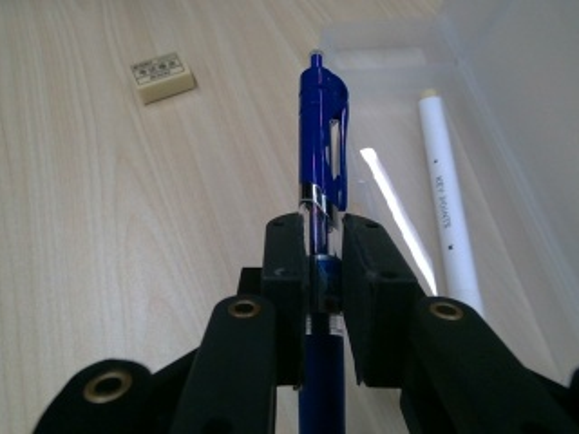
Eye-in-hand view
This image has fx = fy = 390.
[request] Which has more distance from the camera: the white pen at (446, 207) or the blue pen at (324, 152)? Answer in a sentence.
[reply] The white pen is deeper.
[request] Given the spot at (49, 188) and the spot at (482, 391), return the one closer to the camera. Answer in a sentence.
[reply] The spot at (482, 391) is in front.
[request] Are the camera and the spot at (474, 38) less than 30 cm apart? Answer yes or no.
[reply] yes
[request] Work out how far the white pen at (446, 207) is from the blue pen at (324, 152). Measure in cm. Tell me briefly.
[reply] approx 10.7 cm
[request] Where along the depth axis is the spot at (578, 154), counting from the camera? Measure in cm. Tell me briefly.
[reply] Depth: 16.0 cm.
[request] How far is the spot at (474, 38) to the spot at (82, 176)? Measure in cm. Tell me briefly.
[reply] Looks like 22.2 cm.
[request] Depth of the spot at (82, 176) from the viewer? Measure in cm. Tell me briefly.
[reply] Roughly 20.2 cm.
